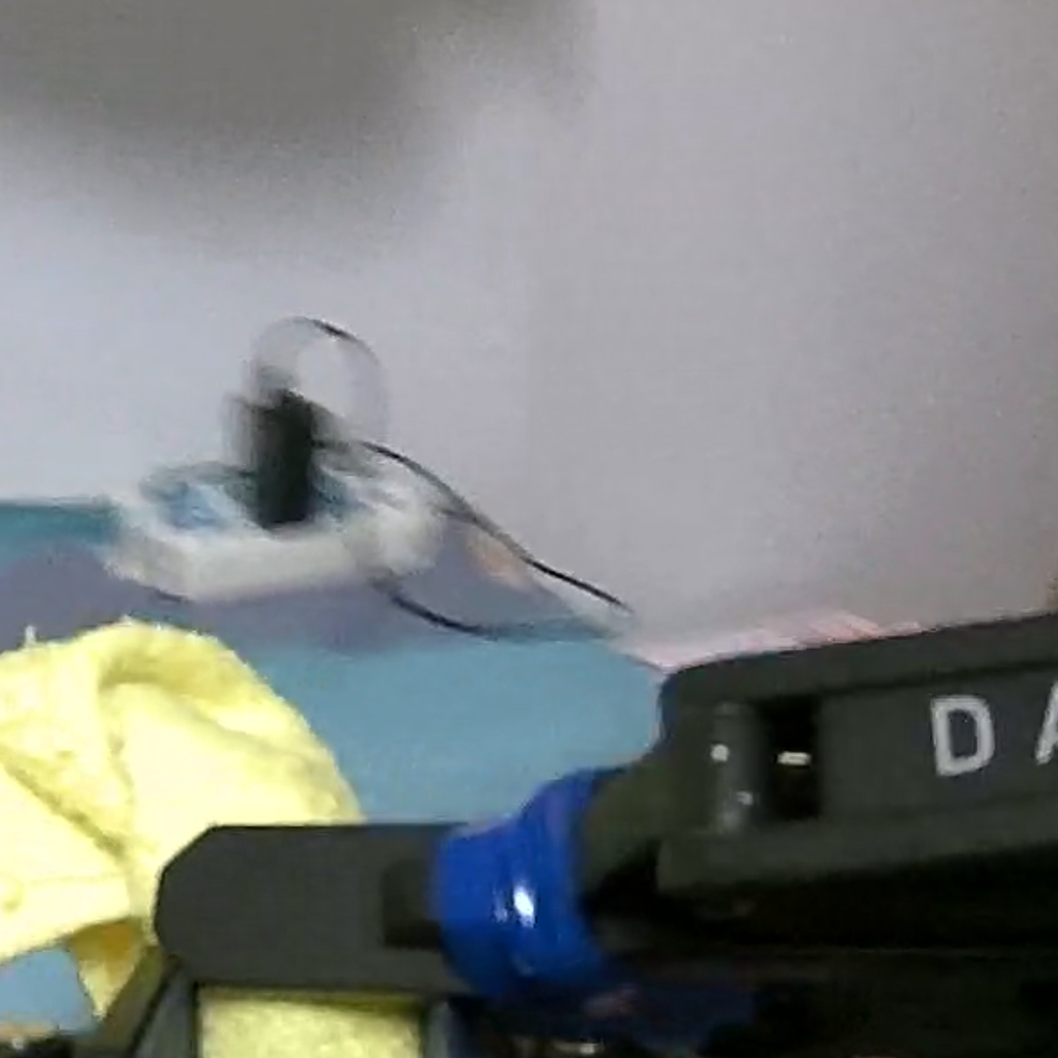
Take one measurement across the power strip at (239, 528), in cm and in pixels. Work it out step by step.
Real size ≈ 18.2 cm
Endpoints: (112, 544), (442, 505)
Size in pixels = √((442 - 112)² + (544 - 505)²) = 332 px
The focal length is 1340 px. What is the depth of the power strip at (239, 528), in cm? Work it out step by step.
Depth = focal length · real size / size in pixels = 1340 · 18.2 / 332 = 73.5 cm
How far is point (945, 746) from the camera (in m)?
0.07
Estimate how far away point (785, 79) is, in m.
0.82
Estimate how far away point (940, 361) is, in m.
1.05
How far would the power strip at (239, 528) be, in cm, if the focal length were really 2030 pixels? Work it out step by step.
Depth = focal length · real size / size in pixels = 2030 · 18.2 / 332 = 111.3 cm
